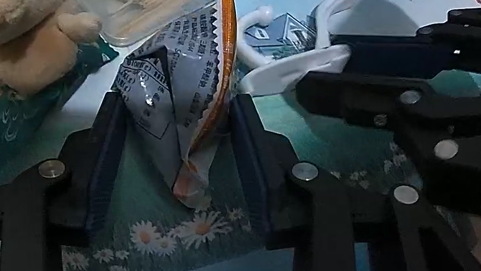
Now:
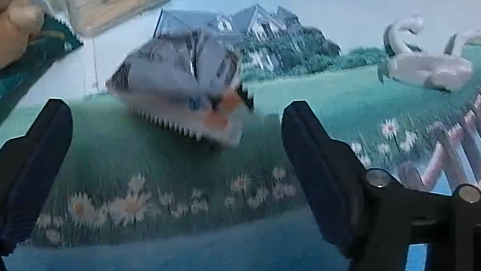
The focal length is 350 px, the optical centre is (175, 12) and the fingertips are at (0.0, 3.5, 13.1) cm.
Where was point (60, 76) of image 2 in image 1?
[92, 91]
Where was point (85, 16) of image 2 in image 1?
[119, 25]
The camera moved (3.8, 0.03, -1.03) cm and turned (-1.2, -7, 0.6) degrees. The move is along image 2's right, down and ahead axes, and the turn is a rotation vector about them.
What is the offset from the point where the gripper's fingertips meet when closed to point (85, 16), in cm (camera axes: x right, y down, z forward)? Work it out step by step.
Match in image 1: (119, 25)
Lens distortion: small
Corrected for the turn = (119, 25) rotated by (1.2, 7, -0.6) degrees = (162, 18)
Disparity in x = 162 - 85 = 77 px
Pixels from centre = 162 - 175 = -13 px
Depth = (focal length × move right - pixels from centre × move ahead) / disparity = (350 × 3.8 - (-13) × (-1.03)) / 77 = (1330 - 13.39) / 77 = 1316.61 / 77 = 17.1 cm
Right of the camera = (x - centre x) × depth / focal length = (85 - 175) × 17.1 / 350 = -4.4 cm
Down from the camera = (y - centre y) × depth / focal length = (16 - 12) × 17.1 / 350 = 0.2 cm
From the fingertips = (right, down, depth) - fingertips = (-4.4, 0.2, 17.1) - (0.0, 3.5, 13.1) = (-4.4, -3.3, 4.0) cm
Is that point where the fingertips would close? no
